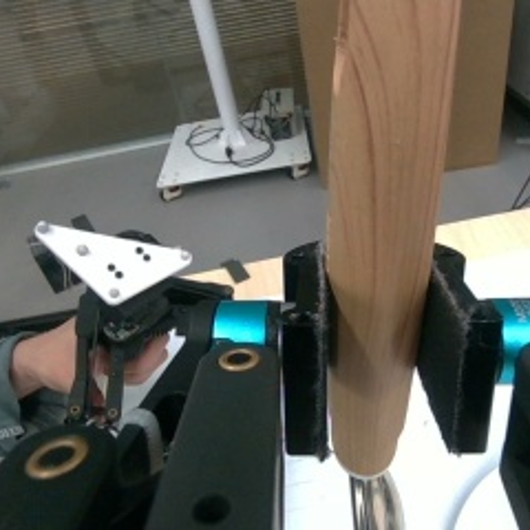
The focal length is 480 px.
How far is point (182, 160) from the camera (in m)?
2.201
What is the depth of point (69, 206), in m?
2.186
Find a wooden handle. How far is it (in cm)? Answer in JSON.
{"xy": [396, 40], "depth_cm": 6.7}
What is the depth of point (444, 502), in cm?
35.5
